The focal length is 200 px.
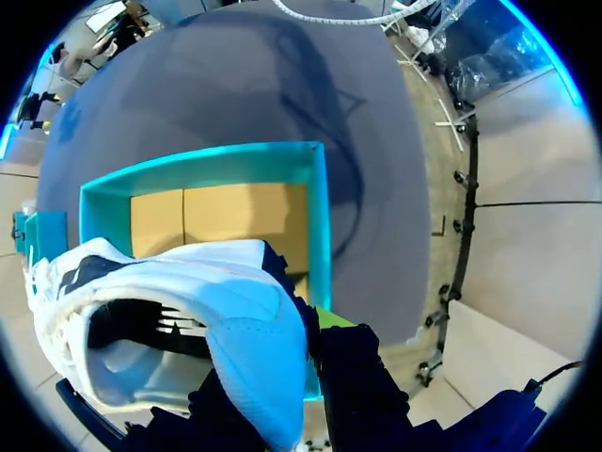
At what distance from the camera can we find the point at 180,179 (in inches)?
9.69

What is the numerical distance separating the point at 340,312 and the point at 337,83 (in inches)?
16.97

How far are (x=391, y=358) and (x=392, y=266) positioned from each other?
134.5 centimetres

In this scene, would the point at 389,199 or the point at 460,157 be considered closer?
the point at 389,199

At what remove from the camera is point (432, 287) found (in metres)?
1.16

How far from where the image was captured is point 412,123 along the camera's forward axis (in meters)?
0.32

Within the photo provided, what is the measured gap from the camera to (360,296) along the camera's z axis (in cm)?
32.5

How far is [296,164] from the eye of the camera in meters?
0.22

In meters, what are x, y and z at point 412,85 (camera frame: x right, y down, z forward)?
(0.903, -1.162, 1.082)

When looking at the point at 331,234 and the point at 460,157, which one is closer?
the point at 331,234

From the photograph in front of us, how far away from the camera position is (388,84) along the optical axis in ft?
1.02

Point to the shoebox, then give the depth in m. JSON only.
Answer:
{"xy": [320, 217], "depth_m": 0.179}

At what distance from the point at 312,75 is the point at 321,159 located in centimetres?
27.3

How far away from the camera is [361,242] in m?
0.32

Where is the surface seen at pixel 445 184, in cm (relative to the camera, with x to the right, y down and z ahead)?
(104.9, -33.3, 112.6)

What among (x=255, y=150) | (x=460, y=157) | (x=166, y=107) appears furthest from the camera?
(x=460, y=157)

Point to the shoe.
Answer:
(189,311)

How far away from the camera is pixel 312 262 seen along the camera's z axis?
0.26m

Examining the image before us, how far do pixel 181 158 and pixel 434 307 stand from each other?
1643 millimetres
